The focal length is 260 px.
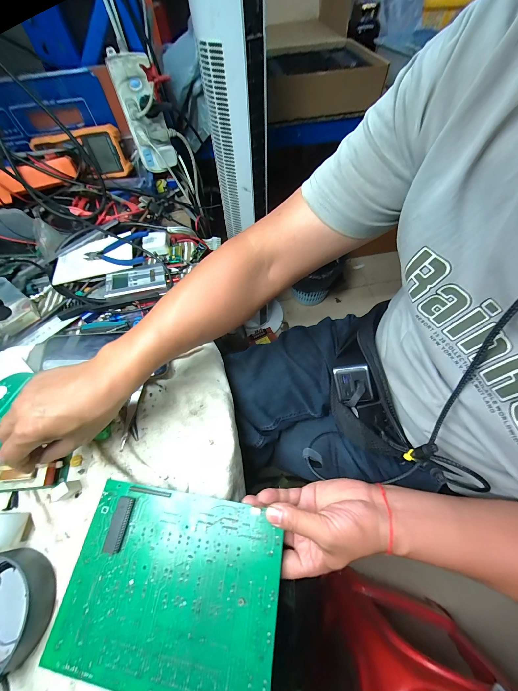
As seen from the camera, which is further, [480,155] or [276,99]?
[276,99]

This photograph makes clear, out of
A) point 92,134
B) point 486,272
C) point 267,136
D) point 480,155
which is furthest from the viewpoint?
point 267,136

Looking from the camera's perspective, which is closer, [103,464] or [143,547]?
[143,547]

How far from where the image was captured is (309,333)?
49.9 cm

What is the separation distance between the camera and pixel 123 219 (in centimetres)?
49.1

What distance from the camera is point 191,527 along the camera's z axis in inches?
11.11

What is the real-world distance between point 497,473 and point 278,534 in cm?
24.2

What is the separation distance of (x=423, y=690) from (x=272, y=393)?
0.506 m

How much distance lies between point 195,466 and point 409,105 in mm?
414

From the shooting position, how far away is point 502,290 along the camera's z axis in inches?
7.43

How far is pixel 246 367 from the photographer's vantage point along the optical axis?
0.438 m

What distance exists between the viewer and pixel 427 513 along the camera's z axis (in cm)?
26.4

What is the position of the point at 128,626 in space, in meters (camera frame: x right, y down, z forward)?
(-0.126, 0.272, 0.250)

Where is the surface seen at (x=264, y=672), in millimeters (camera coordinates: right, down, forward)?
(4, 288, 227)

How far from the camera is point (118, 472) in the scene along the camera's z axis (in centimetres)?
31.9

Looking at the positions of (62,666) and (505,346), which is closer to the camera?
(505,346)

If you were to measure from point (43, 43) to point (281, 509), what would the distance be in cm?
77.1

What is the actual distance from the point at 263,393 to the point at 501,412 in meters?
0.292

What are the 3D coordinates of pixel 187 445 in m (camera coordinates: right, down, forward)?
(-0.096, 0.134, 0.346)

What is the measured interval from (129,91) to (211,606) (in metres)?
0.730

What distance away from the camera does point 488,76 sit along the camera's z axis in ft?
0.516

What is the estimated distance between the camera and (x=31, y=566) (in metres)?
0.281

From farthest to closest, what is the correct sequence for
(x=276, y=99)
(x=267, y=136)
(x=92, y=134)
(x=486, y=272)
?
(x=267, y=136)
(x=276, y=99)
(x=92, y=134)
(x=486, y=272)
